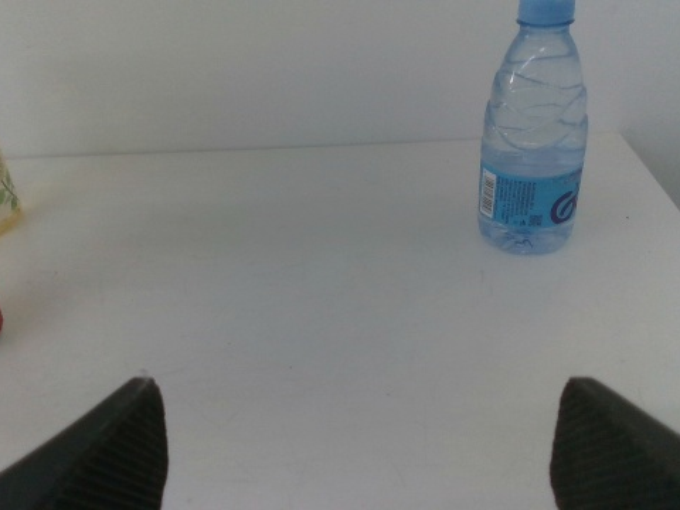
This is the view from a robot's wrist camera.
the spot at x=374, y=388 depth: 34 cm
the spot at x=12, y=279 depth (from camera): 45 cm
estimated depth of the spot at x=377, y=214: 51 cm
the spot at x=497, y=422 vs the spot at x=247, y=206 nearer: The spot at x=497, y=422
